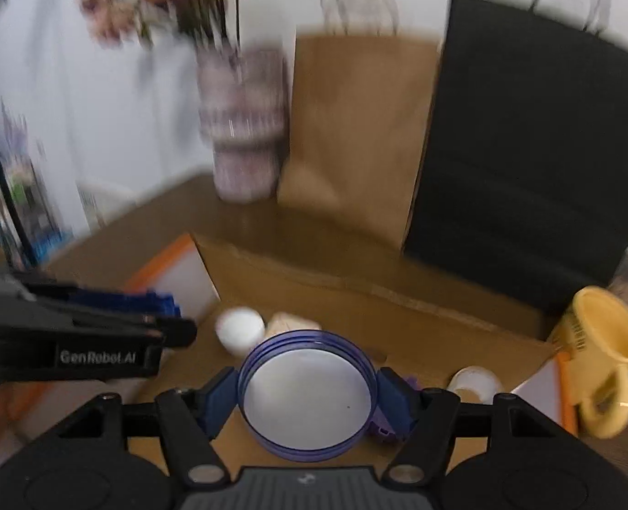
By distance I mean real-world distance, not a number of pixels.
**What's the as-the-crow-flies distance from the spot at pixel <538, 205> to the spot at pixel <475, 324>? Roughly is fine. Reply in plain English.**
It comes to 170mm.

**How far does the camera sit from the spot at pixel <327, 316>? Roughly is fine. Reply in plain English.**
The camera is 281mm from the spot at pixel <327, 316>.

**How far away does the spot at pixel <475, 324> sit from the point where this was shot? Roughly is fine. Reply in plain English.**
The camera is 228mm from the spot at pixel <475, 324>.

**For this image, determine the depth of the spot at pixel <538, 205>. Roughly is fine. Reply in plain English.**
About 296mm.

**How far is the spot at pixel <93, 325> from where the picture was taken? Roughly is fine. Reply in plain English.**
Approximately 114mm.

